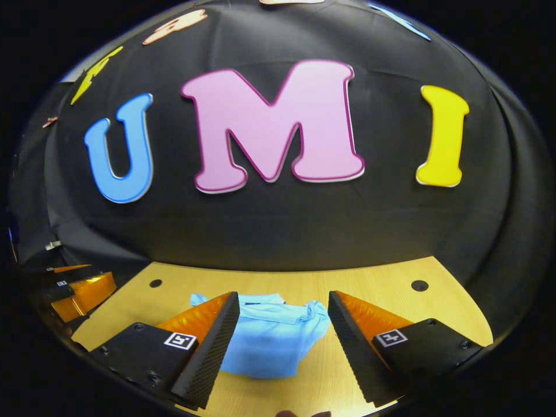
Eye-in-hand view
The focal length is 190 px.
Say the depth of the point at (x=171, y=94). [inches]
Depth: 10.8 inches.

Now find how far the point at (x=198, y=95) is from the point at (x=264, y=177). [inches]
Estimated: 9.6 inches.

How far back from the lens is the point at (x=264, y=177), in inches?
About 14.3 inches.

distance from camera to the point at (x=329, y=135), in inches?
Somewhere near 12.7 inches.

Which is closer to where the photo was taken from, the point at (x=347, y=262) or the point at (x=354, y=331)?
Pretty sure it's the point at (x=354, y=331).

